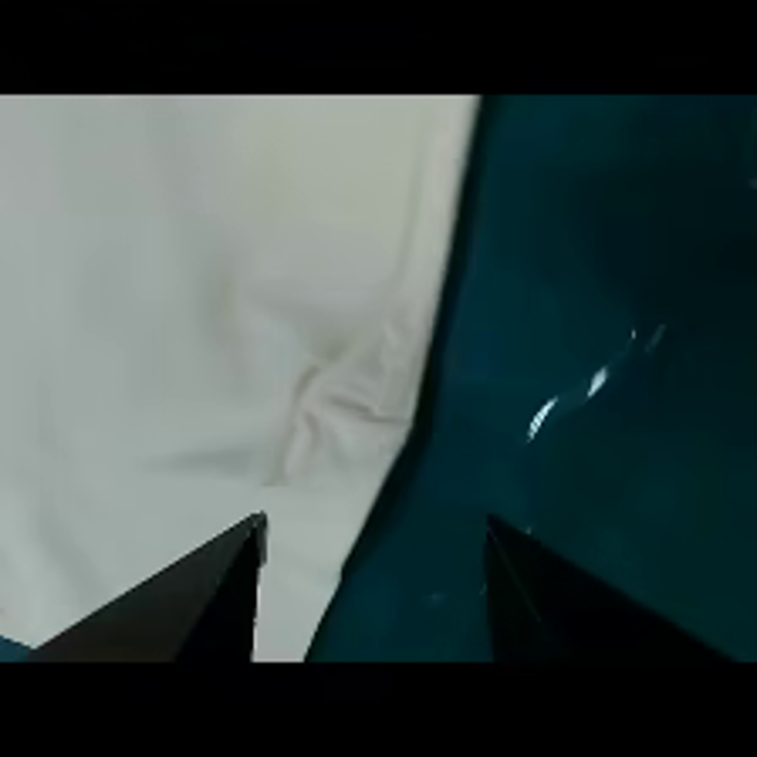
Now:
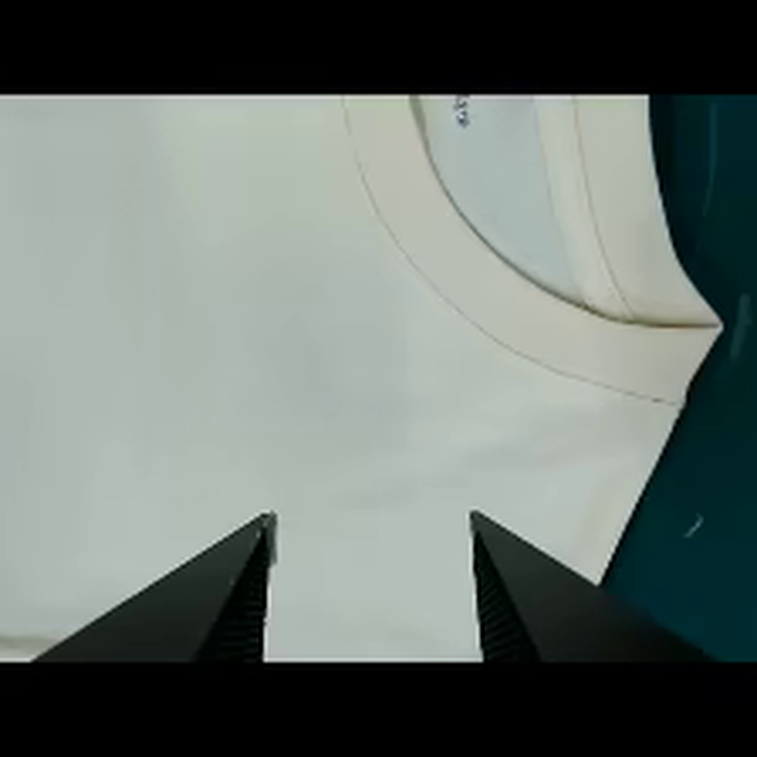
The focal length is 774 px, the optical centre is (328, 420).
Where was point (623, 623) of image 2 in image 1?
on the gripper
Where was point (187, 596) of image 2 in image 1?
on the gripper
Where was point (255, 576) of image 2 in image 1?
on the gripper
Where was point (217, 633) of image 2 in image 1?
on the gripper
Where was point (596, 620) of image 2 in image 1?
on the gripper
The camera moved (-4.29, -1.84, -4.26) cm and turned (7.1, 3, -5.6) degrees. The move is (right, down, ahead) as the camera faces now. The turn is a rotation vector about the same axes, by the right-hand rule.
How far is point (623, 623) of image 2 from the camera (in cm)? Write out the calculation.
Match in image 1: it moves with the camera, so can't triangulate
Depth by eye ~ 11.7 cm
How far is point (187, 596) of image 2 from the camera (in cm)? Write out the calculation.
Match in image 1: it moves with the camera, so can't triangulate
Depth by eye ~ 12.3 cm
